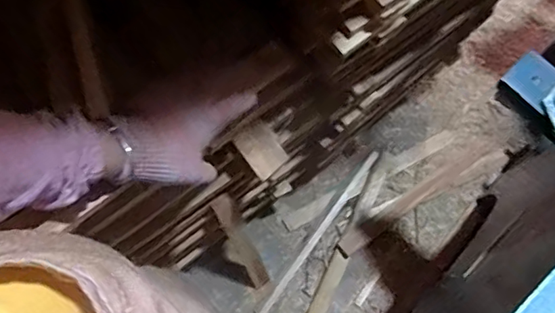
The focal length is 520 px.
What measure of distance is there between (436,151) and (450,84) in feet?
0.642

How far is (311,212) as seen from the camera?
52.50 inches

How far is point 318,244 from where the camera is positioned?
132.3cm

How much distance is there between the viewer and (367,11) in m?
0.593

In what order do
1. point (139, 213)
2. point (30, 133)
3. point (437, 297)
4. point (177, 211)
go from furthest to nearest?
point (437, 297) → point (177, 211) → point (139, 213) → point (30, 133)

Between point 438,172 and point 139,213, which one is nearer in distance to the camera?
point 139,213

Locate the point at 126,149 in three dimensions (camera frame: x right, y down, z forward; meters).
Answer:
(-0.141, -0.007, 0.489)

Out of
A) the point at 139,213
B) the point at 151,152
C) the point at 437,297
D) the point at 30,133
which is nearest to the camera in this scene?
the point at 30,133

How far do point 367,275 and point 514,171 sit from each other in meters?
0.444

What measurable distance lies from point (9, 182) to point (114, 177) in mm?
94

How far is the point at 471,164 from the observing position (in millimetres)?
1329

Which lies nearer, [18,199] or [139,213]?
[18,199]

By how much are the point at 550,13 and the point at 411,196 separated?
2.223ft

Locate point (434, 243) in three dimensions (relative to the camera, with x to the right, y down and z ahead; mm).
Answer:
(387, 214, 1285)

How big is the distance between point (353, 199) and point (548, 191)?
455 mm

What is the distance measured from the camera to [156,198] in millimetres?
729

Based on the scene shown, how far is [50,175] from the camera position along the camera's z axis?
17.31 inches

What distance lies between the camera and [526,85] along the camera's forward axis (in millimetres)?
607

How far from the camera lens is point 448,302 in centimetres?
123.6

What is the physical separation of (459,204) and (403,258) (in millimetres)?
194

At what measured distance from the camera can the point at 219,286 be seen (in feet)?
4.270

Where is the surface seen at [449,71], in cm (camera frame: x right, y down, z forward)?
(46.6, -23.1, 142.0)
